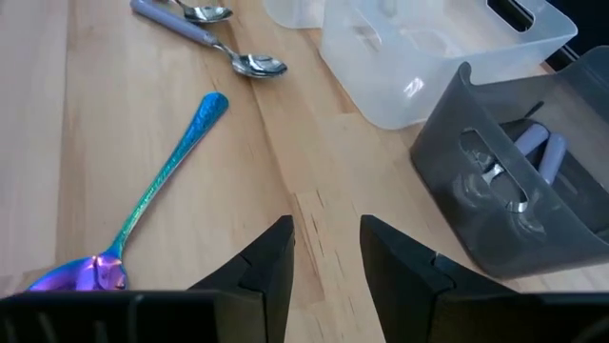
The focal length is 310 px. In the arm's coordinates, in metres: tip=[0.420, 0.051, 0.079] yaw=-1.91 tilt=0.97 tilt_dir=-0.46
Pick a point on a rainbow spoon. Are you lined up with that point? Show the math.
Rainbow spoon: at (143, 202)
Spot straight below the gripper: (292, 288)
Error right in the picture: about -0.097 m
Error up in the picture: about 0.045 m
Picture right, in the arm's axes = (cos(yaw), sin(yaw)) = (cos(-1.91), sin(-1.91)) = (-0.333, -0.943)
Picture up, in the arm's axes = (-sin(yaw), cos(yaw)) = (0.943, -0.333)
Move = error right * picture right + error up * picture up = -0.097 * (-0.333, -0.943) + 0.045 * (0.943, -0.333) = (0.075, 0.076) m
Target = tip + move = (0.420, 0.051) + (0.075, 0.076) = (0.495, 0.127) m
Distance to move = sqrt(0.075^2 + 0.076^2) = 0.107 m
Lined up (within 0.02 m)? 0.107 >= 0.02, so no
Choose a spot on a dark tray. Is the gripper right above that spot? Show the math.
Dark tray: at (514, 181)
Spot straight below the gripper: (292, 288)
Error right in the picture: about 0.114 m
Error up in the picture: about 0.047 m
Picture right, in the arm's axes = (cos(yaw), sin(yaw)) = (cos(-1.91), sin(-1.91)) = (-0.333, -0.943)
Picture up, in the arm's axes = (-sin(yaw), cos(yaw)) = (0.943, -0.333)
Move = error right * picture right + error up * picture up = 0.114 * (-0.333, -0.943) + 0.047 * (0.943, -0.333) = (0.006, -0.123) m
Target = tip + move = (0.420, 0.051) + (0.006, -0.123) = (0.426, -0.072) m
Distance to move = sqrt(0.006^2 + (-0.123)^2) = 0.123 m
Lined up (within 0.02 m)? 0.123 >= 0.02, so no
